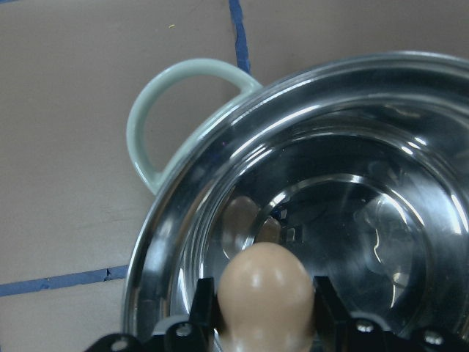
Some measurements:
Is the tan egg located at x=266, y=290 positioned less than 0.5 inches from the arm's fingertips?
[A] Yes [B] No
B
